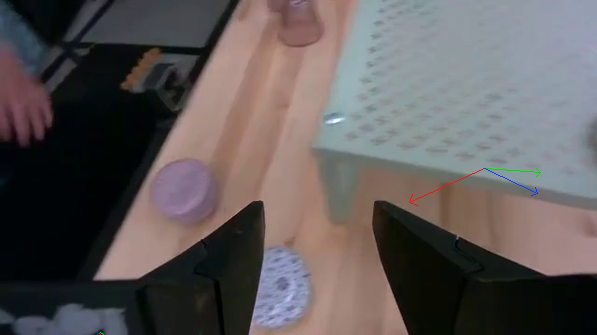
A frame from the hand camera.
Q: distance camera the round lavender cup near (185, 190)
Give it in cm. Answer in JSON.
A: {"estimate_cm": 29.0}
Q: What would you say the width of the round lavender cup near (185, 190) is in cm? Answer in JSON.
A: {"estimate_cm": 6.3}
